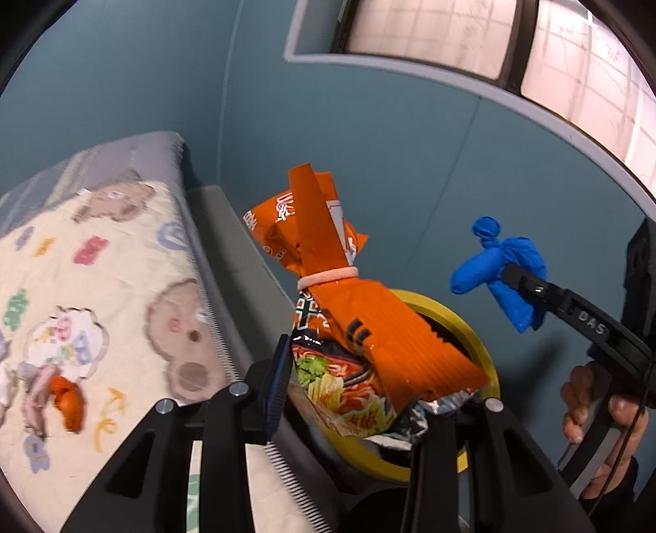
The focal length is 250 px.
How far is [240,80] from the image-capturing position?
0.906 metres

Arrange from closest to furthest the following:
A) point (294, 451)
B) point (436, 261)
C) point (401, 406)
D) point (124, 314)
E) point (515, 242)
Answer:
point (401, 406)
point (515, 242)
point (294, 451)
point (124, 314)
point (436, 261)

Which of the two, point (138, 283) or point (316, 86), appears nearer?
point (138, 283)

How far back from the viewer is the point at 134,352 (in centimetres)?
23.1

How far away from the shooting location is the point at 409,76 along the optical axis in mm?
324

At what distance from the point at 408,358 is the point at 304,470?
9.81 inches

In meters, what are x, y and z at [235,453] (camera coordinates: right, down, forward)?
(-0.024, 0.045, 0.050)

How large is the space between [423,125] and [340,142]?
229mm

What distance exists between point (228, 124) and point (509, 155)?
139.3 cm

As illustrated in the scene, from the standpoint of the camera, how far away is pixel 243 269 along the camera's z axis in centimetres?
106.7

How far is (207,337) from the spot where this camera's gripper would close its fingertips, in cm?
21.4

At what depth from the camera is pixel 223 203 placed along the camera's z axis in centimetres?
140.8

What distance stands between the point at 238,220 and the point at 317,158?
2.758 feet

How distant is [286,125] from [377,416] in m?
0.825

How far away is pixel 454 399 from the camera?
0.199 feet

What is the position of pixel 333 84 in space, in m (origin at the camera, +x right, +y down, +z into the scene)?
(0.012, -0.466, 0.474)

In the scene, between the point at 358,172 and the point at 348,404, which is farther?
the point at 358,172

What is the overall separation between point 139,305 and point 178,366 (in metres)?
0.117

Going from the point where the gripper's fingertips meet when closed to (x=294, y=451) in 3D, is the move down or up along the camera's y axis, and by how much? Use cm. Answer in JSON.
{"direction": "down", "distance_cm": 15.7}

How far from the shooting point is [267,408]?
7.1cm

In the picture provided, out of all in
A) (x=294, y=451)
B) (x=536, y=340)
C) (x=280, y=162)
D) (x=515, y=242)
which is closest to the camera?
(x=515, y=242)

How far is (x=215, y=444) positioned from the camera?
0.052m

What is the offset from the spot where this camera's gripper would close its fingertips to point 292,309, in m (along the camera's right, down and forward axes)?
(-0.139, 0.086, 0.841)

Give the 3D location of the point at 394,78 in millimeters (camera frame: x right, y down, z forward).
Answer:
(124, -374, 350)

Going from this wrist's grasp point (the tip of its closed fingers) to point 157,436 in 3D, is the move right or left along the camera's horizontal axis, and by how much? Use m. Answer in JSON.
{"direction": "left", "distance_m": 0.049}

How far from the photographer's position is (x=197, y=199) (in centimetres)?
139.8
